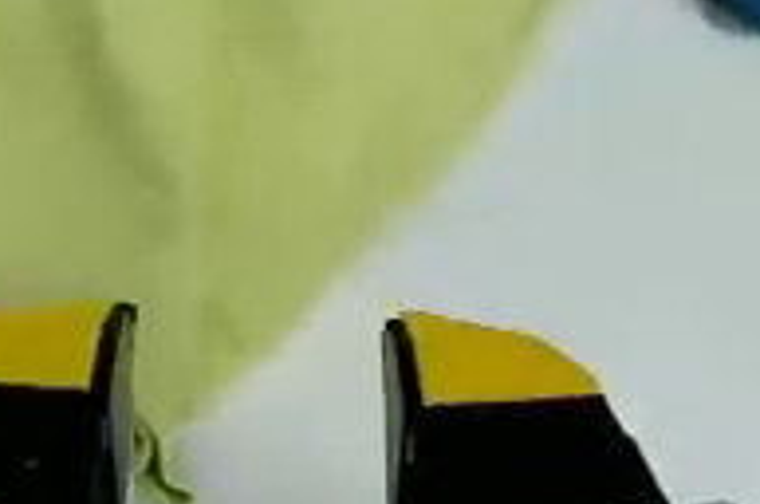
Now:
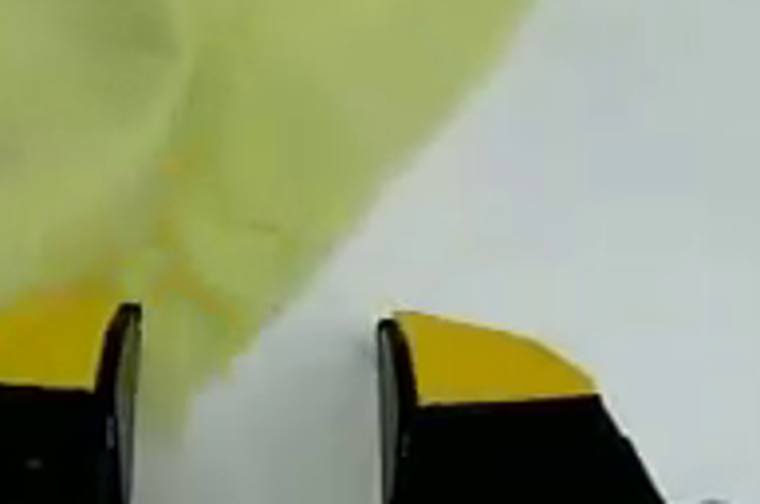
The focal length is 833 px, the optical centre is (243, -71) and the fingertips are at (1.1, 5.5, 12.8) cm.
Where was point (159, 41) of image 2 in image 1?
[164, 192]
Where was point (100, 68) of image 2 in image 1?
[118, 211]
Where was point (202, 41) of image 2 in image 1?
[198, 198]
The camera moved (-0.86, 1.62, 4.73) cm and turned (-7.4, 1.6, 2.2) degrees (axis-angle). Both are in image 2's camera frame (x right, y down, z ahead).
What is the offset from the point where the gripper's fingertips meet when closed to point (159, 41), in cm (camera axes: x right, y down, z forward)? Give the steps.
In image 1: (164, 192)
Lens distortion: too large to triangulate
Depth ~ 15.2 cm
Right of the camera = (x - centre x) * depth / focal length = (159 - 243) * 15.2 / 833 = -1.5 cm
Down from the camera = (y - centre y) * depth / focal length = (41 - (-71)) * 15.2 / 833 = 2.0 cm
From the fingertips = (right, down, depth) - fingertips = (-1.5, 2.0, 15.2) - (1.1, 5.5, 12.8) = (-2.6, -3.5, 2.4) cm
Between the fingers? no
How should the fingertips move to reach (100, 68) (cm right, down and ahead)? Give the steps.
In image 1: (118, 211)
Lens distortion: too large to triangulate
Depth ~ 14.9 cm
Right of the camera = (x - centre x) * depth / focal length = (100 - 243) * 14.9 / 833 = -2.6 cm
Down from the camera = (y - centre y) * depth / focal length = (68 - (-71)) * 14.9 / 833 = 2.5 cm
From the fingertips = (right, down, depth) - fingertips = (-2.6, 2.5, 14.9) - (1.1, 5.5, 12.8) = (-3.7, -3.0, 2.1) cm
Between the fingers? no
